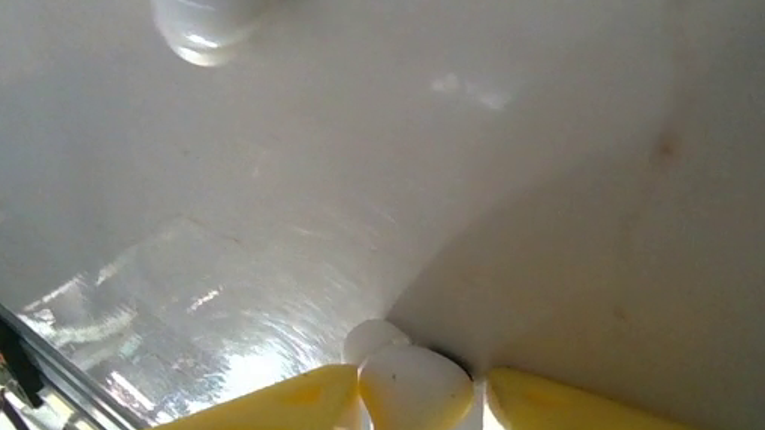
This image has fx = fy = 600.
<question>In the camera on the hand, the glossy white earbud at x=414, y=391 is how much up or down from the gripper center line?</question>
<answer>0.4 cm up.</answer>
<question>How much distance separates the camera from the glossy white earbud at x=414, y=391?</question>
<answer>8.9 cm.</answer>
